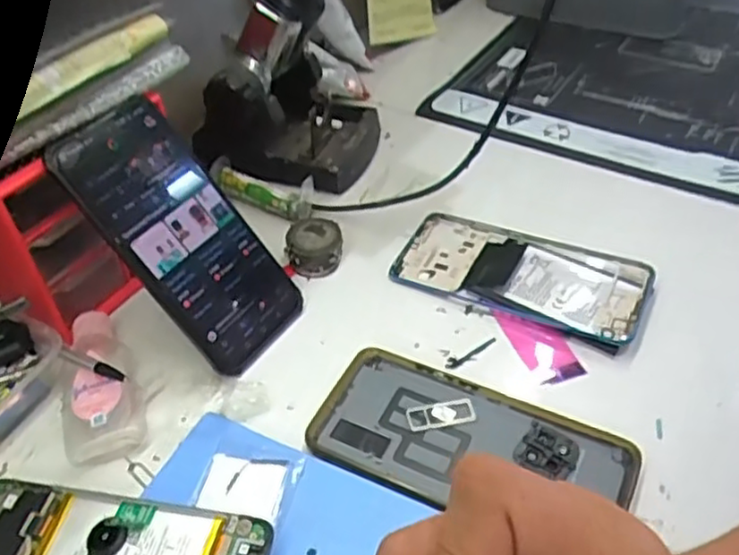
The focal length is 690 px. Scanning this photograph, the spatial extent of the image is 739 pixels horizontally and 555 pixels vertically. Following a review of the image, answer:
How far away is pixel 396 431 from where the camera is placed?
1.259 feet

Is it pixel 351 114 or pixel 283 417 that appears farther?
pixel 351 114

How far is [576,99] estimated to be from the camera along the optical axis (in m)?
0.652

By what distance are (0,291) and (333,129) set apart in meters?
0.301

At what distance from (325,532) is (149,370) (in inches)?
6.23

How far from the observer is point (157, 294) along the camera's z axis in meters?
0.405

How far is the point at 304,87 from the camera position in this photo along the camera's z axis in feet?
1.953

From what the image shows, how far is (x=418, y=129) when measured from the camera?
2.064ft

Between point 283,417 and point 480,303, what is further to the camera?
point 480,303

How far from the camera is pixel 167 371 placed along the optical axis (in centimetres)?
42.2

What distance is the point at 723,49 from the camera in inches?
27.43

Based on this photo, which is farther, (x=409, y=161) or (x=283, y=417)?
(x=409, y=161)

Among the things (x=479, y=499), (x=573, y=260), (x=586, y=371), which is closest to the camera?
(x=479, y=499)

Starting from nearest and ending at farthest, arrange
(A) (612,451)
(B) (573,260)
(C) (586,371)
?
(A) (612,451)
(C) (586,371)
(B) (573,260)

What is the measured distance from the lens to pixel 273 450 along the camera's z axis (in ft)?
1.219

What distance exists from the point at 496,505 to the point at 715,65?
656mm

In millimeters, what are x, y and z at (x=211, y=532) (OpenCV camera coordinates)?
(-73, 118, 321)

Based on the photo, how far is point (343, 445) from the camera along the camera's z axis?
376 mm

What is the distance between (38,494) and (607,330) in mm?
331

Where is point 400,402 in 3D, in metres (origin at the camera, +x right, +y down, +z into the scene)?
(0.018, 0.072, 0.399)

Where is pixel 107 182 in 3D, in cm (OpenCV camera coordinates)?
(-15.1, -5.5, 39.7)

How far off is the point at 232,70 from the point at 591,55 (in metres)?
0.399

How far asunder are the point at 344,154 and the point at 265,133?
64 mm
